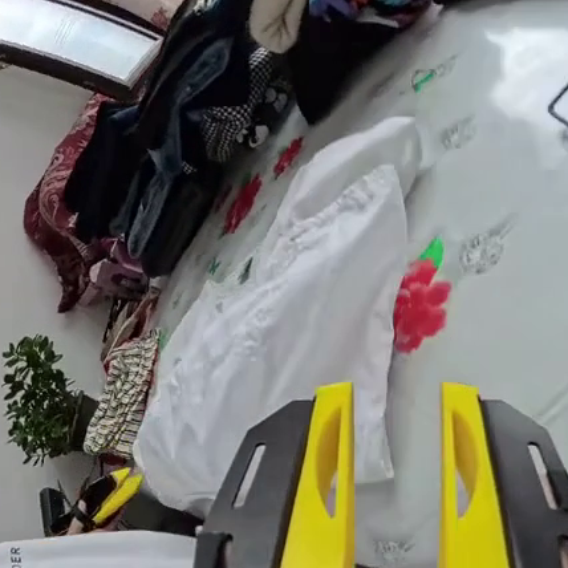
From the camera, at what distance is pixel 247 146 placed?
31.88 inches

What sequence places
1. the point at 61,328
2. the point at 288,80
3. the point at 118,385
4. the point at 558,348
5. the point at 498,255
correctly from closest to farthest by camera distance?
the point at 558,348 → the point at 498,255 → the point at 288,80 → the point at 118,385 → the point at 61,328

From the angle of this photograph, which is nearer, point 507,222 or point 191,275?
point 507,222

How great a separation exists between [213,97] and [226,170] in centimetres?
29.3

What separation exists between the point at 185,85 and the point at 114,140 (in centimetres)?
30.1

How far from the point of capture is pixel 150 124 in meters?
0.66

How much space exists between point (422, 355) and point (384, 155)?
16.3 centimetres

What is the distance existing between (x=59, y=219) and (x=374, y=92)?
124.6 cm

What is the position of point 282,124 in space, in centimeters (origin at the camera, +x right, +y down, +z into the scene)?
(-1.4, -30.4, 70.8)

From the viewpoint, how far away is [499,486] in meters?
0.06

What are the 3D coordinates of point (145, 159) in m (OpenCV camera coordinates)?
(-0.331, -0.302, 0.879)

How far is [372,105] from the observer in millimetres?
437

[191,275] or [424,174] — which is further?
[191,275]

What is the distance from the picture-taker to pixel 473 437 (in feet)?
0.25

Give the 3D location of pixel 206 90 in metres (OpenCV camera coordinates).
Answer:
(-0.143, -0.333, 0.625)

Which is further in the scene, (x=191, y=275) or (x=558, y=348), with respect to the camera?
(x=191, y=275)

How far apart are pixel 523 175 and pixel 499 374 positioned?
135 mm

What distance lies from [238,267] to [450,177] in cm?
36.1

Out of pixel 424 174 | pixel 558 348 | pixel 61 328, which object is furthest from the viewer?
pixel 61 328

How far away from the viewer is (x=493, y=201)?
0.733 ft

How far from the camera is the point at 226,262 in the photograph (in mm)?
638

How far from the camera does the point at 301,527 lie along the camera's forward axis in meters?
0.06

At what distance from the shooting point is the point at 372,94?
17.79 inches
